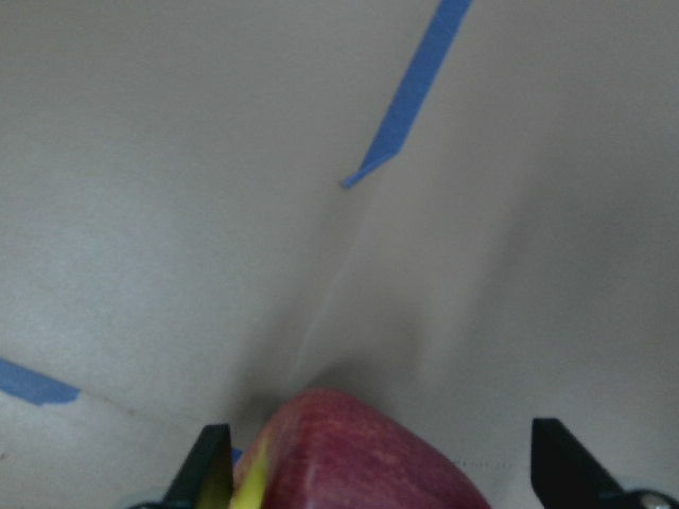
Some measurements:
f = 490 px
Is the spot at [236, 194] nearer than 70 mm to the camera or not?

No.

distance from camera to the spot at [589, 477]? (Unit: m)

Roughly 0.111 m.

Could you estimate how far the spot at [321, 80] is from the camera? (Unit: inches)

Roughly 6.3 in.

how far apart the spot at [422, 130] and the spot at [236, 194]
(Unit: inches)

Roughly 2.6 in.

